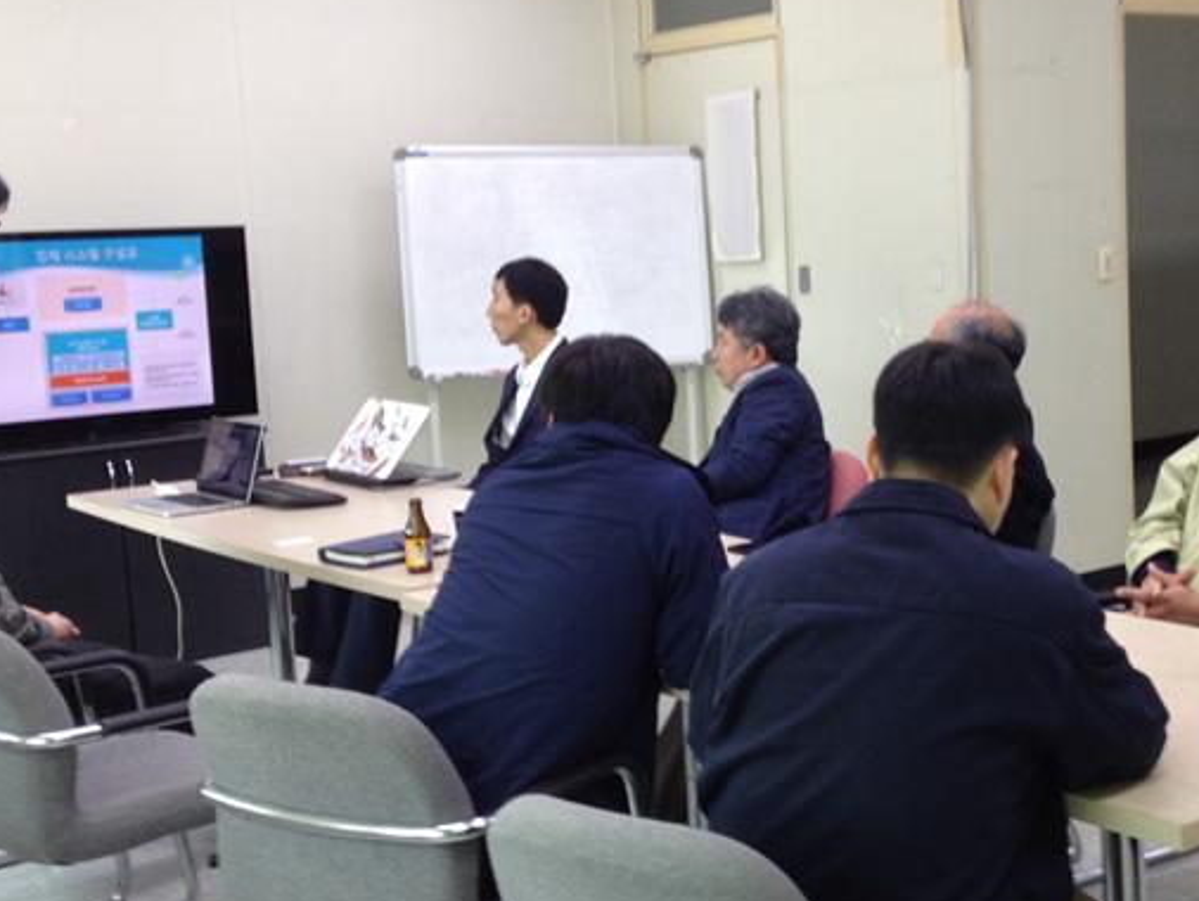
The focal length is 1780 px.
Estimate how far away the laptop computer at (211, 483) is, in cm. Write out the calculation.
Endpoints: (163, 516), (261, 424)
Physical span ~ 35.3 cm
Span in pixels = sqrt((261 - 163)**2 + (516 - 424)**2) = 134 px
Distance from the camera = focal length * physical span / span in pixels = 1780 * 35.3 / 134 = 468.9 cm
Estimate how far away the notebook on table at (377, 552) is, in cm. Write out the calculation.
Endpoints: (323, 562), (450, 536)
Physical span ~ 27.6 cm
Span in pixels = sqrt((450 - 323)**2 + (562 - 536)**2) = 130 px
Distance from the camera = focal length * physical span / span in pixels = 1780 * 27.6 / 130 = 377.9 cm
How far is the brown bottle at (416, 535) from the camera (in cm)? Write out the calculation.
Endpoints: (416, 497), (418, 574)
Physical span ~ 15.9 cm
Span in pixels = sqrt((418 - 416)**2 + (574 - 497)**2) = 77 px
Distance from the camera = focal length * physical span / span in pixels = 1780 * 15.9 / 77 = 367.6 cm
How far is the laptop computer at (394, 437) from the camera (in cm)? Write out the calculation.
Endpoints: (325, 471), (449, 471)
Physical span ~ 33.6 cm
Span in pixels = 449 - 325 = 124 px
Distance from the camera = focal length * physical span / span in pixels = 1780 * 33.6 / 124 = 482.3 cm
